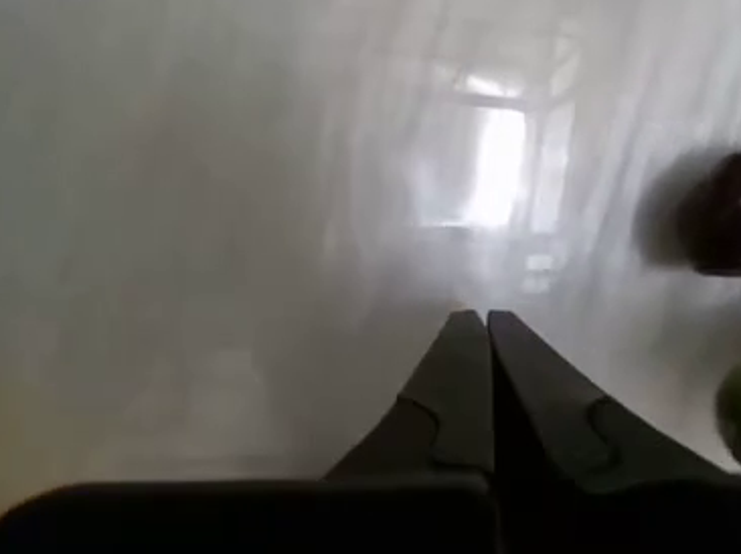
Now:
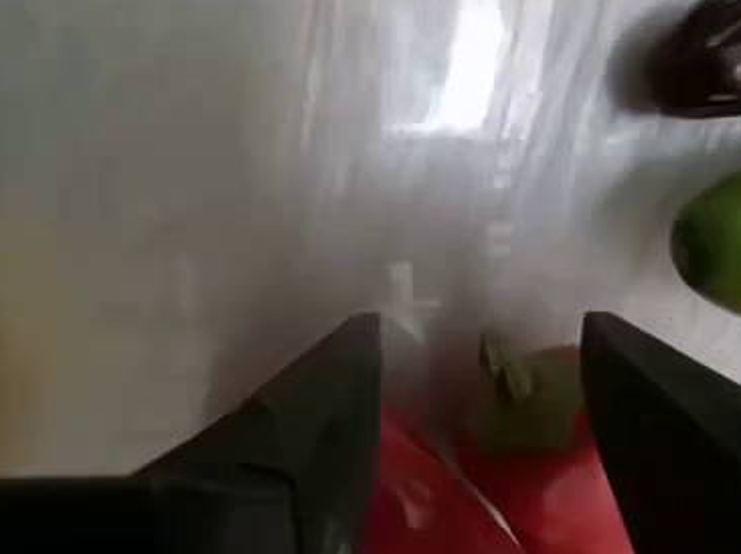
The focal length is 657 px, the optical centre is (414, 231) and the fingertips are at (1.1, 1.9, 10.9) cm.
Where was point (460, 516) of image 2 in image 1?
out of view
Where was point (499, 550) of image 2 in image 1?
out of view
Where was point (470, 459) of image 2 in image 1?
out of view
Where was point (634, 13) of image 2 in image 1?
[660, 168]
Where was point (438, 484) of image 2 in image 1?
out of view
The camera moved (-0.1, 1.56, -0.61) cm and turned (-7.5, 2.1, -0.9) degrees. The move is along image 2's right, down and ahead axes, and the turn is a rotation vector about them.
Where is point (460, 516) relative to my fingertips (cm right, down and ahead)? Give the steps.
In image 1: out of view, so can't triangulate
Estimated depth ≈ 11.2 cm
Right of the camera = (x - centre x) × depth / focal length = (460 - 414) × 11.2 / 657 = 0.8 cm
Down from the camera = (y - centre y) × depth / focal length = (516 - 231) × 11.2 / 657 = 4.9 cm
From the fingertips = (right, down, depth) - fingertips = (0.8, 4.9, 11.2) - (1.1, 1.9, 10.9) = (-0.3, 3.0, 0.3) cm
Is that point where the fingertips would close? no
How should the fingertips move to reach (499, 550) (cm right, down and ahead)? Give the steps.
In image 1: out of view, so can't triangulate
Estimated depth ≈ 11.2 cm
Right of the camera = (x - centre x) × depth / focal length = (499 - 414) × 11.2 / 657 = 1.4 cm
Down from the camera = (y - centre y) × depth / focal length = (550 - 231) × 11.2 / 657 = 5.4 cm
From the fingertips = (right, down, depth) - fingertips = (1.4, 5.4, 11.2) - (1.1, 1.9, 10.9) = (0.3, 3.5, 0.3) cm
Is that point where the fingertips would close? no
